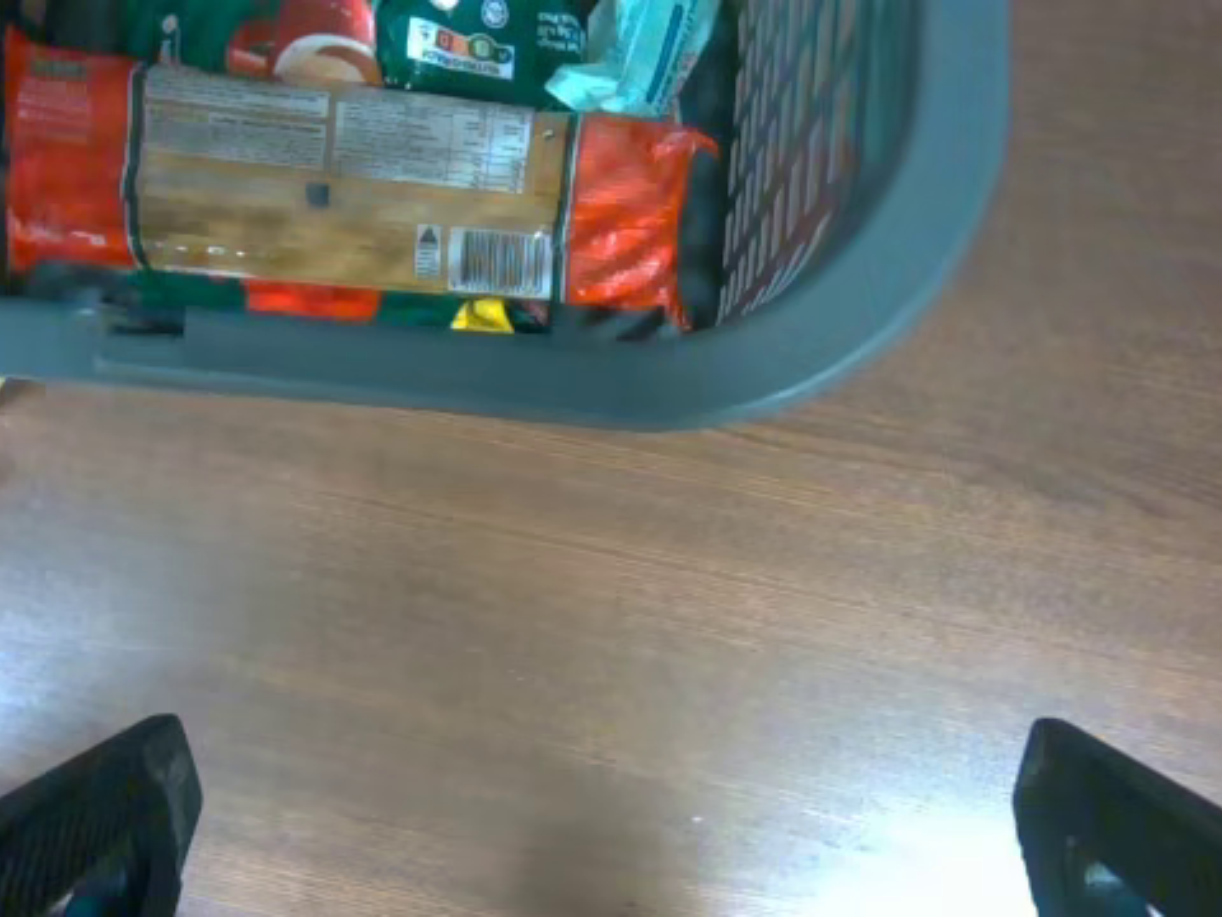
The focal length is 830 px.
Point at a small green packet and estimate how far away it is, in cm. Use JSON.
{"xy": [472, 49], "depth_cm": 35.9}
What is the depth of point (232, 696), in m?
0.437
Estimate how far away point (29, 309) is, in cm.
17.1
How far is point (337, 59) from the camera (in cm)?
35.5
